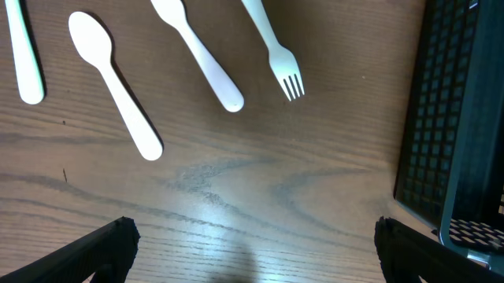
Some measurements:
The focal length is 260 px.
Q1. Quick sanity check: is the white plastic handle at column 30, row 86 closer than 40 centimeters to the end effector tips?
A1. Yes

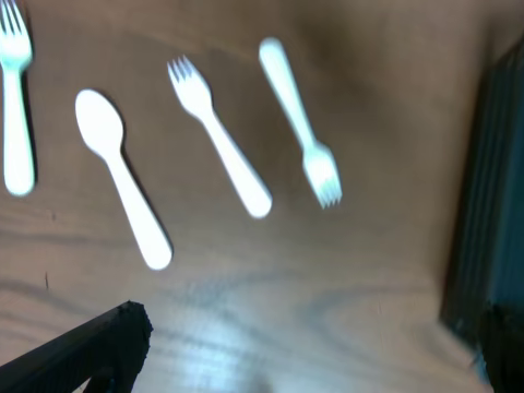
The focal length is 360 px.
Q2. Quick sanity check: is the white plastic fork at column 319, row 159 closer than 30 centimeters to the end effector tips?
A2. Yes

